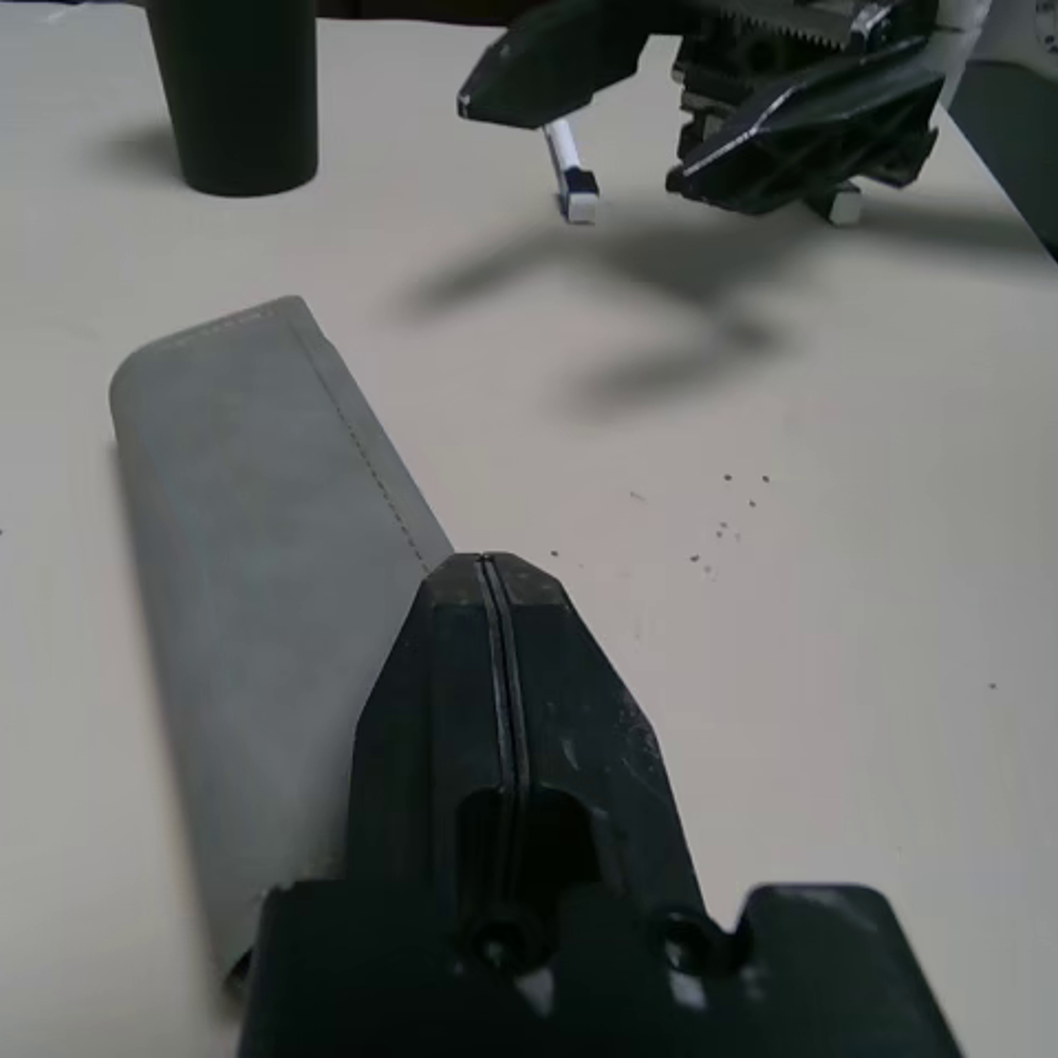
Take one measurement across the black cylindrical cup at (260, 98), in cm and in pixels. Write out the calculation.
Actual span ≈ 6.3 cm
Edge pixels: (166, 98), (316, 98)
Apparent span = 316 - 166 = 150 px
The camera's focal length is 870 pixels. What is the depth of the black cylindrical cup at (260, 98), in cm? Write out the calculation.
Distance from the camera = focal length * actual span / apparent span = 870 * 6.3 / 150 = 36.5 cm
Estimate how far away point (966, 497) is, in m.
0.221
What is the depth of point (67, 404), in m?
0.255
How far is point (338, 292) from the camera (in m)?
0.308
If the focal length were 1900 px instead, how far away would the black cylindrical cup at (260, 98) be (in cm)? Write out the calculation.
Distance from the camera = focal length * actual span / apparent span = 1900 * 6.3 / 150 = 79.8 cm
